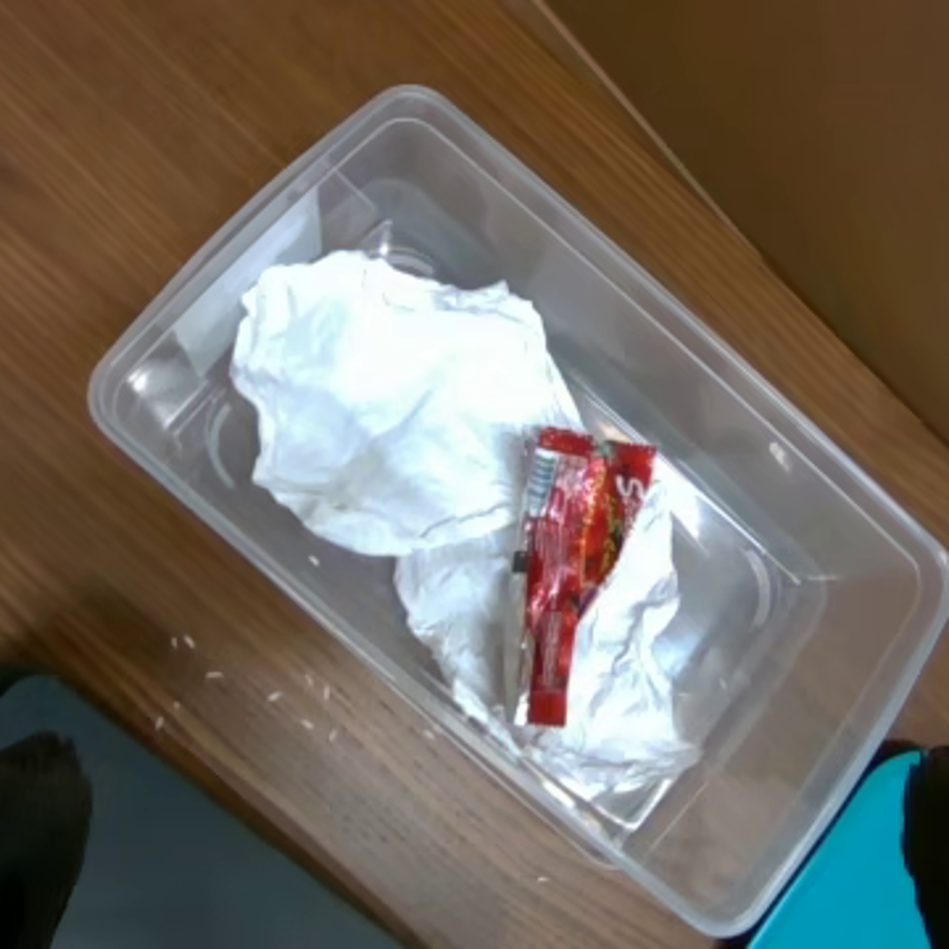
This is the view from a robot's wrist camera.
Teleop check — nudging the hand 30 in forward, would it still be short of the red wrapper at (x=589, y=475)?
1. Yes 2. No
2
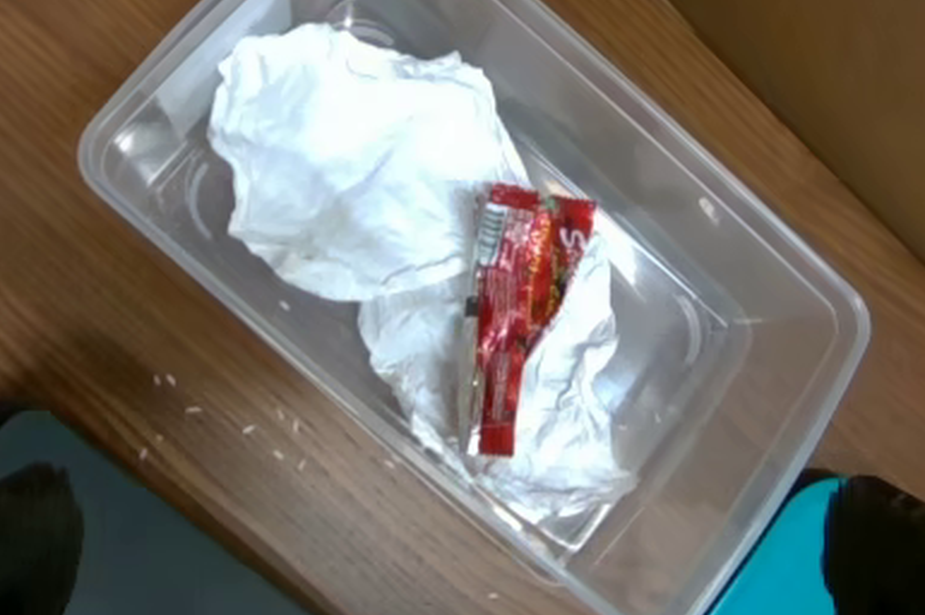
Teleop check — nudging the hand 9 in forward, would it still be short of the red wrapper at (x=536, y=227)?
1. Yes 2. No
1
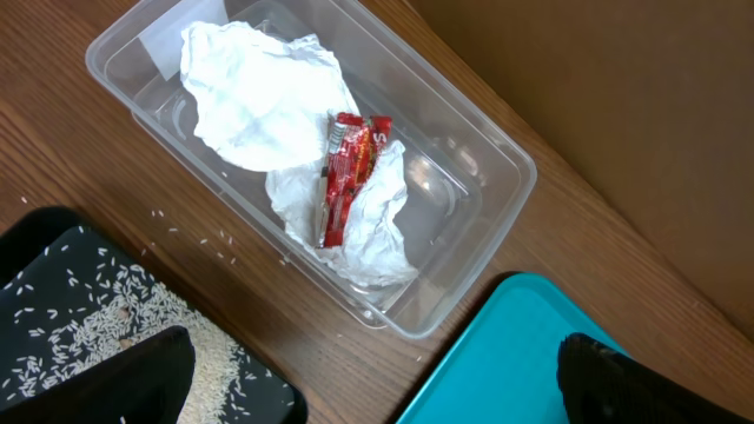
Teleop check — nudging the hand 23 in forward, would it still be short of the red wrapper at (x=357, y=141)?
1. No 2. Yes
1
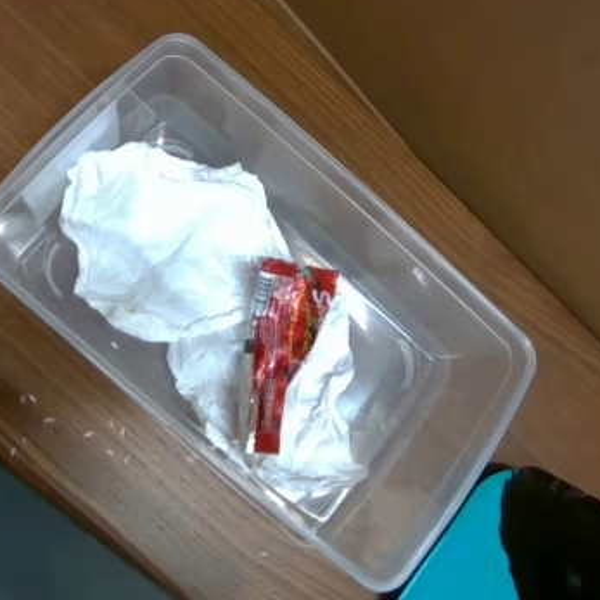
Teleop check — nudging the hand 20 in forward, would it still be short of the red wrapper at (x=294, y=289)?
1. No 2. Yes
1
